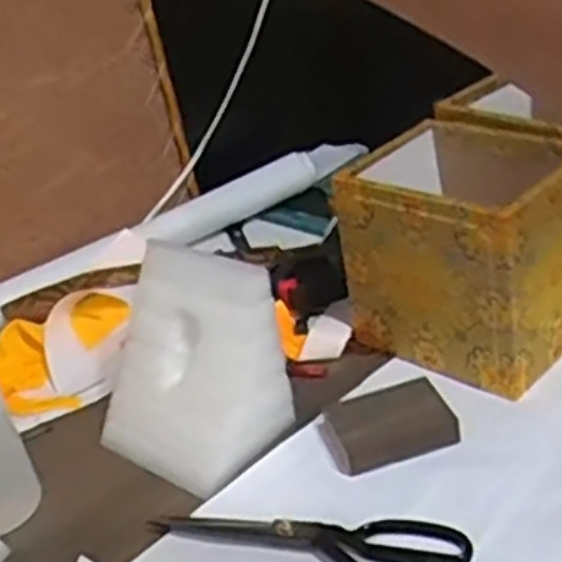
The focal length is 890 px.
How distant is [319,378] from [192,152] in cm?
46.3

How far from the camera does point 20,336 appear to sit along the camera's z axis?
0.96 meters

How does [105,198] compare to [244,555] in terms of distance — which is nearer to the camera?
[244,555]

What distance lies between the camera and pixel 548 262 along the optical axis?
2.465ft

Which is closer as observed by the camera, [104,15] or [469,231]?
[469,231]

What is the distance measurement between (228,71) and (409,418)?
1.879 ft

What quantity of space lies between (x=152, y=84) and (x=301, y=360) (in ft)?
1.48

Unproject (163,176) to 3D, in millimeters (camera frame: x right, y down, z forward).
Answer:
(-154, -137, 1174)

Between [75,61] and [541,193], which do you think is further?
[75,61]

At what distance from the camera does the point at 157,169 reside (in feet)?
3.83

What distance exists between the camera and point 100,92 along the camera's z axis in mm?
1060

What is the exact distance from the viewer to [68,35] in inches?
40.98

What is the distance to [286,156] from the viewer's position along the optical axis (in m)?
1.17

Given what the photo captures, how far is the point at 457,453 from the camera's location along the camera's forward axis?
0.72 metres

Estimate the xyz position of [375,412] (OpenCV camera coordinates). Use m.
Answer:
(0.079, 0.111, 0.743)

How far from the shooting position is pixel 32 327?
96.9 cm

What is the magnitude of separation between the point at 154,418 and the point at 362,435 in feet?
0.60

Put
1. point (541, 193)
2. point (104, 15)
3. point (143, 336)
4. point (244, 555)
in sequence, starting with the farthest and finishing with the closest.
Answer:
point (104, 15) > point (143, 336) > point (541, 193) > point (244, 555)

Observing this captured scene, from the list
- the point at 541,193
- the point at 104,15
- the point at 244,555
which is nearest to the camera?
the point at 244,555

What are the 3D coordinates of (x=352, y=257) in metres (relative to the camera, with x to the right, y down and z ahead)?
(0.067, -0.022, 0.838)

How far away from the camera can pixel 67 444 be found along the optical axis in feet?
2.71

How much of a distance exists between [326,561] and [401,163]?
42.7cm

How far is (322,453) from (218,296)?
0.533 feet
